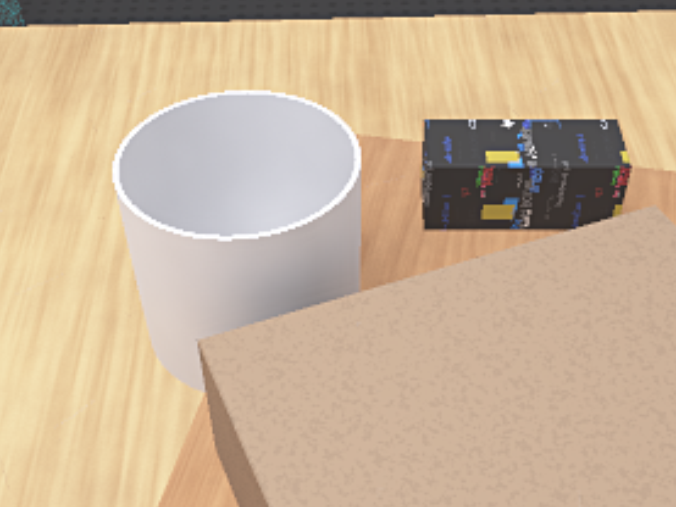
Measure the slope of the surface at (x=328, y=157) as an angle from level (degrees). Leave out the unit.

90

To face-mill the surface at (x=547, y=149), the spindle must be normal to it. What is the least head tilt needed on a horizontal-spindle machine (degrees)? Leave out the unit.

90

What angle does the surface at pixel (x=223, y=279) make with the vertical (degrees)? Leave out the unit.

0

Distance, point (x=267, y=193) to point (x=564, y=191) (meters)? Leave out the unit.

0.132

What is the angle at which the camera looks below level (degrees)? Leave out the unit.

42

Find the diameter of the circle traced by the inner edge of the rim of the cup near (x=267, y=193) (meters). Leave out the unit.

0.086

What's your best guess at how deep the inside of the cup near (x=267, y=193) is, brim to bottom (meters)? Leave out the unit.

0.081

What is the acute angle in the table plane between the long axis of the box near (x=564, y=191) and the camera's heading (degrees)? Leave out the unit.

88

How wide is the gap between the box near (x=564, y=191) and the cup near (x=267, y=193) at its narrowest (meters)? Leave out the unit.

0.048

